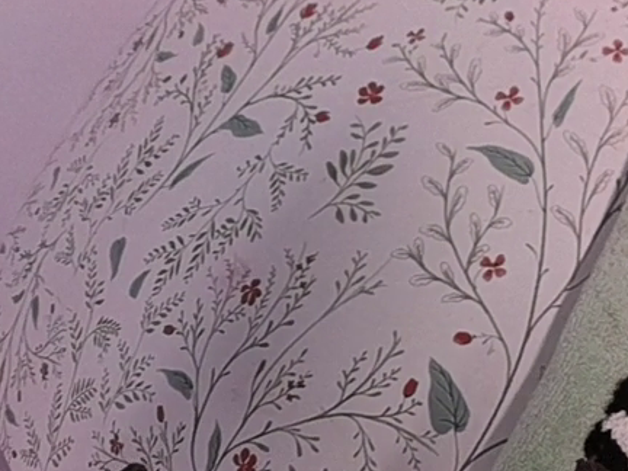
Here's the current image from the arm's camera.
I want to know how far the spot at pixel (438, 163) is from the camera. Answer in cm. The depth is 23.2 centimetres.
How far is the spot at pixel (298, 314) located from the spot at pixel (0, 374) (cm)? Estimated: 33.1 centimetres.
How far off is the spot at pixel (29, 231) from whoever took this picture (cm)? 43.4 centimetres or so.
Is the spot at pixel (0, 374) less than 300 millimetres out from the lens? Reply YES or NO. NO
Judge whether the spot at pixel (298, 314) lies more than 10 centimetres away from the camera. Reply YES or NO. YES
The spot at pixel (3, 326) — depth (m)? I'd estimate 0.409 metres.
